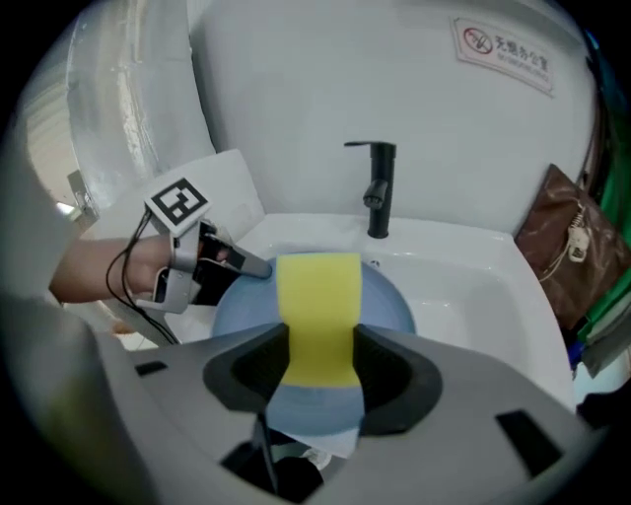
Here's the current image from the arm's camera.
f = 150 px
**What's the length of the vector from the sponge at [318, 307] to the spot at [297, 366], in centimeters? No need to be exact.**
~6 cm

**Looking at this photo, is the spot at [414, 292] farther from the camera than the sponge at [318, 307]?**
Yep

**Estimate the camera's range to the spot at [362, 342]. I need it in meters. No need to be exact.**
Looks like 0.09 m.

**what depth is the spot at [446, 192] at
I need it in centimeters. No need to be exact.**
It's about 26 cm away.

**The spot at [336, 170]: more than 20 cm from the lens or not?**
Yep

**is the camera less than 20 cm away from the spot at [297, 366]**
Yep

